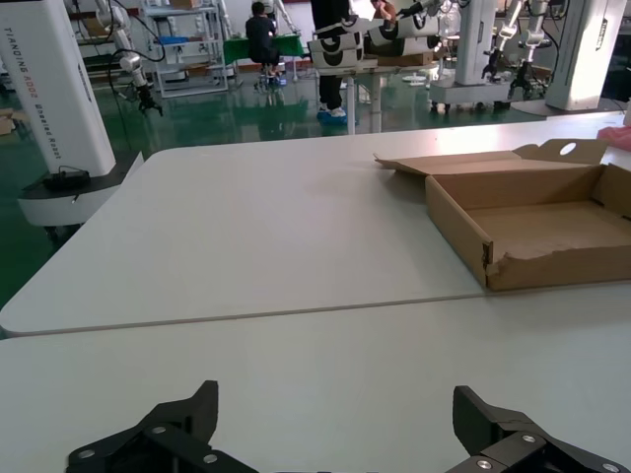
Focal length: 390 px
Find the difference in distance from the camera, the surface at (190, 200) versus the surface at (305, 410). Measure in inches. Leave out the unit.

13.0

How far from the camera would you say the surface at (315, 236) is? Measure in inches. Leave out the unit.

18.9

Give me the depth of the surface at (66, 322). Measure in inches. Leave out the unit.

14.4

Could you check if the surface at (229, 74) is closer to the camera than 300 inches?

yep

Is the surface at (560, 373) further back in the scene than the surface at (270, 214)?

nope

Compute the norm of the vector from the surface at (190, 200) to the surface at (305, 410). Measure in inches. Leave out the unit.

16.4

